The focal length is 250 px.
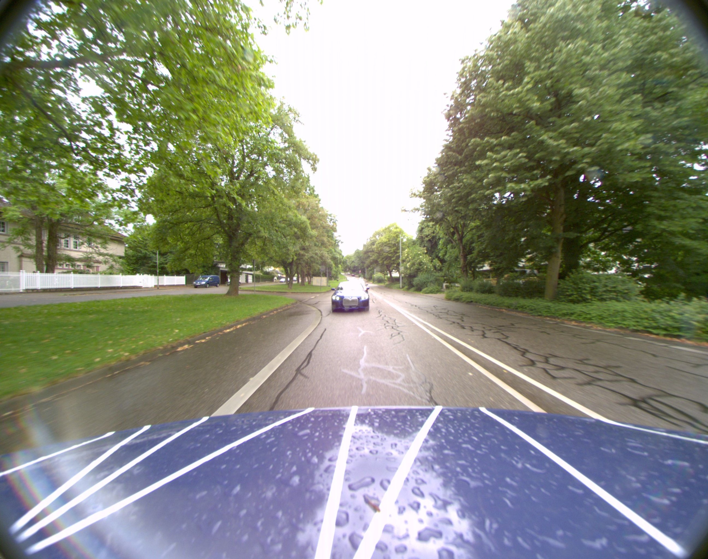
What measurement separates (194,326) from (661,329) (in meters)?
13.9

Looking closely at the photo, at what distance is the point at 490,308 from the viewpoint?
43.7 feet

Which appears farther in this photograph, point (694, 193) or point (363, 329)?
point (694, 193)

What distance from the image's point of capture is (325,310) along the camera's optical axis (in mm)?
13790

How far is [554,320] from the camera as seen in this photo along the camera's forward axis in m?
9.66

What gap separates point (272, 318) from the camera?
11335mm

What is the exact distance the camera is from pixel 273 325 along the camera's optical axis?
9.64 m

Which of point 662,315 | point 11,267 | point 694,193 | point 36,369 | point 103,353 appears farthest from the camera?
point 11,267

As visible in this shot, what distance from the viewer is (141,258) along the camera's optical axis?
3150 cm

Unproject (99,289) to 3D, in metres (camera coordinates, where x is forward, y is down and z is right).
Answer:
(23.92, 0.68, -24.62)

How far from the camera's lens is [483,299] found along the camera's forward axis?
14.4 m

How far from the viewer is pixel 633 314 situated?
776 cm

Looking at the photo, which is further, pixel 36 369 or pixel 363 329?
pixel 363 329

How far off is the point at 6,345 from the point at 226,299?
33.6 feet

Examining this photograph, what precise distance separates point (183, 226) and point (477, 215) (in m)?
17.5

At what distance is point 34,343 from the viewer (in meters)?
5.67

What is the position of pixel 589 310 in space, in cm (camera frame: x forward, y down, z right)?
(897, 102, 846)

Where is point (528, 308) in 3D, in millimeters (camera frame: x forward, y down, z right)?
(11017, 1136, 7675)

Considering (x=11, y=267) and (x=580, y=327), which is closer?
(x=580, y=327)

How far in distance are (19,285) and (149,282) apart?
44.5 feet

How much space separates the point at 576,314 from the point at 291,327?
34.0 feet

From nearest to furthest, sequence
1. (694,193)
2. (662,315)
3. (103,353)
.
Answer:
1. (103,353)
2. (662,315)
3. (694,193)

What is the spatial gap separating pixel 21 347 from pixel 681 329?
51.4ft
